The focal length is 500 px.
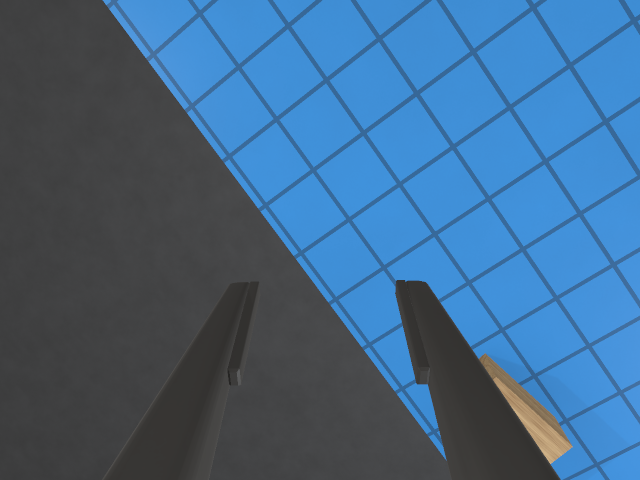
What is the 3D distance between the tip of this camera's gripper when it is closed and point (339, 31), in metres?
0.170

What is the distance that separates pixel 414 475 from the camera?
1.360 m

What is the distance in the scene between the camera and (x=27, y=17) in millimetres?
1208

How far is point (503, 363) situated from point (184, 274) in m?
1.130

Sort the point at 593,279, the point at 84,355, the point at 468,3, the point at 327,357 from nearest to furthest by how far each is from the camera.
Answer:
1. the point at 468,3
2. the point at 593,279
3. the point at 327,357
4. the point at 84,355

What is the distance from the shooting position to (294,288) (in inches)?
50.45

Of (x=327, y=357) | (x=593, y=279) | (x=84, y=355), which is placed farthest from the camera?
(x=84, y=355)

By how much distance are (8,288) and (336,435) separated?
0.994 meters

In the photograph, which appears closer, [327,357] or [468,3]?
[468,3]

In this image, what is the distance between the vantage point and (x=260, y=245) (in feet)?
4.155

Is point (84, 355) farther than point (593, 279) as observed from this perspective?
Yes

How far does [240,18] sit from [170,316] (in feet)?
3.906

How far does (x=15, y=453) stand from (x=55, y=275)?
60.3cm

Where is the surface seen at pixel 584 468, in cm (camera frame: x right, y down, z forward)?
(15.2, 13.1, 28.5)

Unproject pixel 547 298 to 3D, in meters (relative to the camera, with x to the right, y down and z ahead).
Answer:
(0.122, 0.031, 0.266)

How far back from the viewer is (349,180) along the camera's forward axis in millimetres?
264

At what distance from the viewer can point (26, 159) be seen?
1290 millimetres

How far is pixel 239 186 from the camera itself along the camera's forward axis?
4.064 ft

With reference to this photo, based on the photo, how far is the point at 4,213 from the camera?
1.331m

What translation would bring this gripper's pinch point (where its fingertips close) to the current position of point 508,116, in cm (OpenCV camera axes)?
(9.2, -7.3, 12.4)

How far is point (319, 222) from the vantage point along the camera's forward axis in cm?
27.1

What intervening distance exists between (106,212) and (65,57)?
1.277ft

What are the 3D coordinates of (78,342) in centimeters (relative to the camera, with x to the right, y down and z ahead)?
(-67.6, 28.7, 139.2)

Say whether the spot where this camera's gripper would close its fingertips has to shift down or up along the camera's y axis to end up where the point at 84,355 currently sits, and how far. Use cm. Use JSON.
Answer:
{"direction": "down", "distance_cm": 31.3}

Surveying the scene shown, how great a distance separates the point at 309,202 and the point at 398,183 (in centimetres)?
4.9
